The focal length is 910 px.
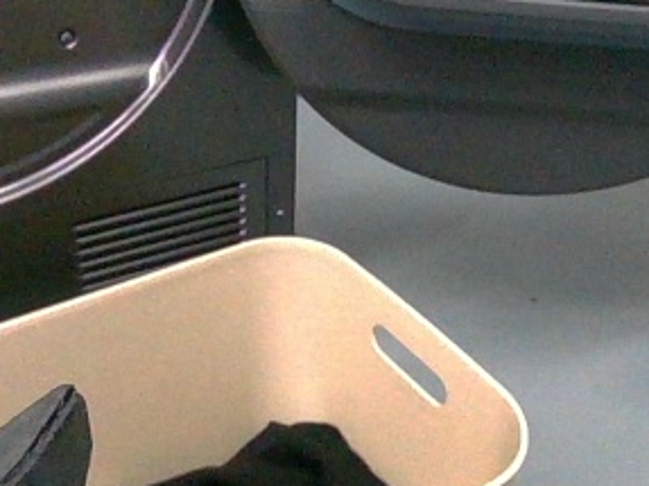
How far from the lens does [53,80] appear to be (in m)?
0.683

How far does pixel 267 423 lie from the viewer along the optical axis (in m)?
0.682

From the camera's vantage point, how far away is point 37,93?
679mm

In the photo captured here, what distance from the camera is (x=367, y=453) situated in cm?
62.0

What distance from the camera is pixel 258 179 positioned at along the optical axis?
79.9 cm

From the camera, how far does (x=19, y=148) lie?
69.0cm

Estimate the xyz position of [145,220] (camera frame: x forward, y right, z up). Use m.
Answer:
(0.757, -0.147, 0.018)

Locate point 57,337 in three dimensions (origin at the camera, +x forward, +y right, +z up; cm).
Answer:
(55.8, -16.2, -5.8)

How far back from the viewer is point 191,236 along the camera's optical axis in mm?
787

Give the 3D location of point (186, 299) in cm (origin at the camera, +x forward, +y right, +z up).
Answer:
(60.8, -9.1, -3.8)

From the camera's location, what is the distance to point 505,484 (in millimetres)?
424

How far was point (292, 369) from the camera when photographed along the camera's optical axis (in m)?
0.665

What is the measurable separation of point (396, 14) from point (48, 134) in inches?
10.98
